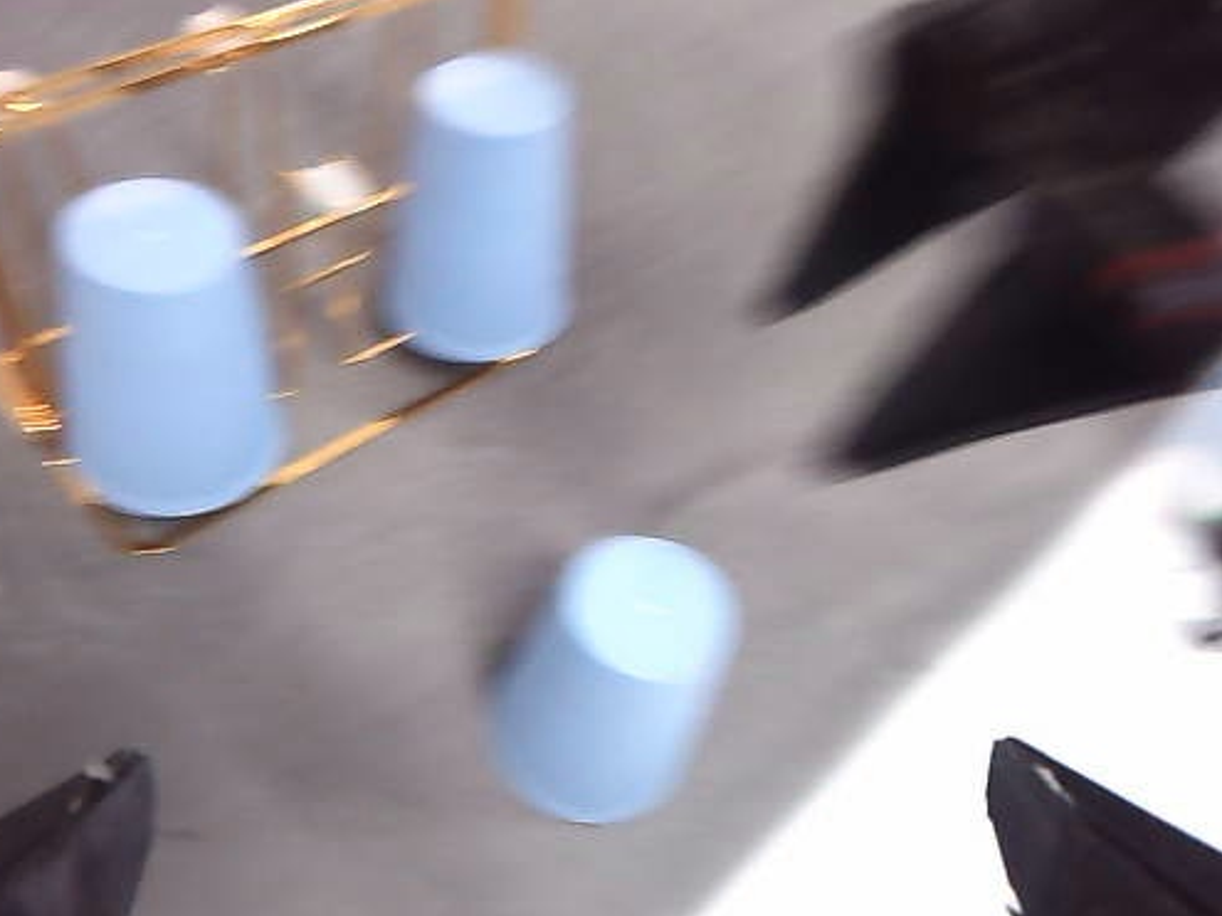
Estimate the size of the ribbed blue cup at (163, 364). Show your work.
Real span ≈ 12.6 cm
Edge pixels: (133, 181), (189, 515)
Apparent span = √((189 - 133)² + (515 - 181)²) = 339 px
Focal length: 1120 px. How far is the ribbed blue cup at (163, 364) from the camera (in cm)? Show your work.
Distance from the camera = focal length · real span / apparent span = 1120 · 12.6 / 339 = 41.6 cm
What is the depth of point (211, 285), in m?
0.375
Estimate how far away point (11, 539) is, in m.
0.471
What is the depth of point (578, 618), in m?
0.366
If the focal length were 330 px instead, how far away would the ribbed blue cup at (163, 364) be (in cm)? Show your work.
Distance from the camera = focal length · real span / apparent span = 330 · 12.6 / 339 = 12.3 cm
